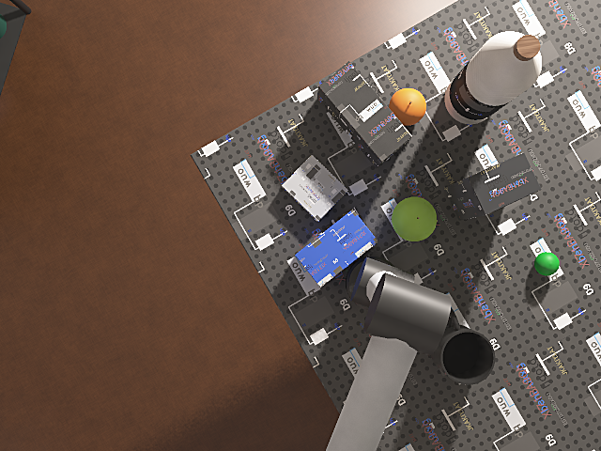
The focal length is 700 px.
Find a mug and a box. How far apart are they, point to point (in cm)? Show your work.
Mug: at (464, 353), depth ~ 118.9 cm
Box: at (493, 188), depth ~ 103.0 cm
Gap in the image plane ~ 27.1 cm
Depth gap = 118.9 - 103.0 = 15.9 cm
Total distance = sqrt(gap in the image plane**2 + depth gap**2) = sqrt(27.1**2 + 15.9**2) = 31.4 cm
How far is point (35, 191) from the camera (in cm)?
208.0
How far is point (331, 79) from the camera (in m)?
1.122
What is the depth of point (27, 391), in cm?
205.9
